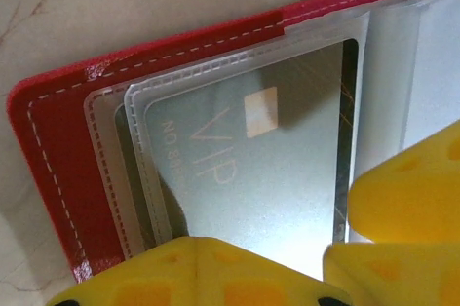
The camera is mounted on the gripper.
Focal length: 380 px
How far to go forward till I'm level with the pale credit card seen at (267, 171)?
12 mm
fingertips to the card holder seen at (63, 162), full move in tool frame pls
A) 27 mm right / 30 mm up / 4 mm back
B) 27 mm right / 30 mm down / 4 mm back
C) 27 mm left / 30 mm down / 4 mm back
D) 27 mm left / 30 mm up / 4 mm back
D
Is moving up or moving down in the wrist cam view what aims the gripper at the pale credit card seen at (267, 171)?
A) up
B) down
A
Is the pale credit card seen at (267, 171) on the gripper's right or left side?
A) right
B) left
A
